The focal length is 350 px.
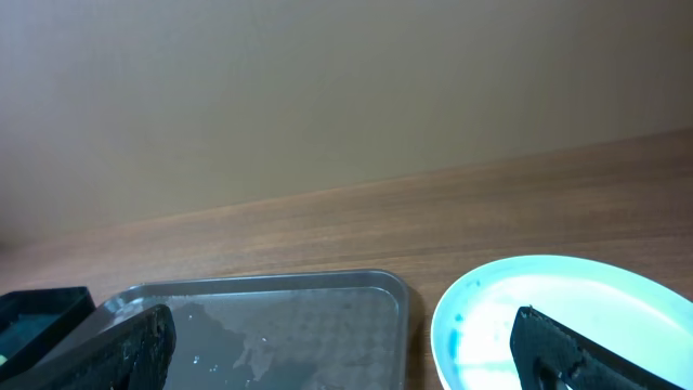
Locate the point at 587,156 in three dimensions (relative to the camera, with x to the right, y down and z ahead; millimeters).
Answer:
(369, -56, 526)

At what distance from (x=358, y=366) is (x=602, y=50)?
538 millimetres

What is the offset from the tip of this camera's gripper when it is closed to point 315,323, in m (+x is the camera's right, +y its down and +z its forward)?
(-0.028, 0.095, 0.258)

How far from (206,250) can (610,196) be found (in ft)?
1.857

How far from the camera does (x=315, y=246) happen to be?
48.9 centimetres

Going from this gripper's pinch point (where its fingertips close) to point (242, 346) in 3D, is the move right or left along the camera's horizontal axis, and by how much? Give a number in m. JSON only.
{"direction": "left", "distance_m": 0.101}

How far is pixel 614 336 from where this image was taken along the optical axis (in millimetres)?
259

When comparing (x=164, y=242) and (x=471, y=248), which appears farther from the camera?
(x=164, y=242)

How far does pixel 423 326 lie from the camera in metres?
0.320

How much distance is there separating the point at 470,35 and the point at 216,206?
0.548 meters

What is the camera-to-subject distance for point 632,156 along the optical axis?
495 mm

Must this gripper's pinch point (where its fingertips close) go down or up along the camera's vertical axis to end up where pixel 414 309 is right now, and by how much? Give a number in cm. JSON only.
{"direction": "down", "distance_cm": 7.8}

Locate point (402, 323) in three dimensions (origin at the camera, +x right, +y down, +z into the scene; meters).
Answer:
(0.053, 0.117, 0.316)

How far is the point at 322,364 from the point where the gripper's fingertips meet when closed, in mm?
241

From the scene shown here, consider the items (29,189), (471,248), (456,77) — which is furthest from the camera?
(29,189)

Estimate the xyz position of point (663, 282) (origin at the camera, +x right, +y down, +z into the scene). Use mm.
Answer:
(276, 76, 300)

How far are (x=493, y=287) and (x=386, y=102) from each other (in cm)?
34.7

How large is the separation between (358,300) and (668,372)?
24.1cm

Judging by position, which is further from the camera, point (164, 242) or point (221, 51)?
point (164, 242)

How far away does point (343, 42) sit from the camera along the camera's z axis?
20.97 inches

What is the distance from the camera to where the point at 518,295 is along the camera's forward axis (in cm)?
30.8

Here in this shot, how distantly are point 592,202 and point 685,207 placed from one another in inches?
3.23

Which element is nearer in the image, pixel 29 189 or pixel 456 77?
pixel 456 77

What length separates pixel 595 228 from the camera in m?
0.382

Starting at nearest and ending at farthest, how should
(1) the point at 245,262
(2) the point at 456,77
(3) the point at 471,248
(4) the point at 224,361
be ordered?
(4) the point at 224,361 < (3) the point at 471,248 < (1) the point at 245,262 < (2) the point at 456,77

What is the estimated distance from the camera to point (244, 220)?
2.040ft

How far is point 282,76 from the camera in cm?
56.8
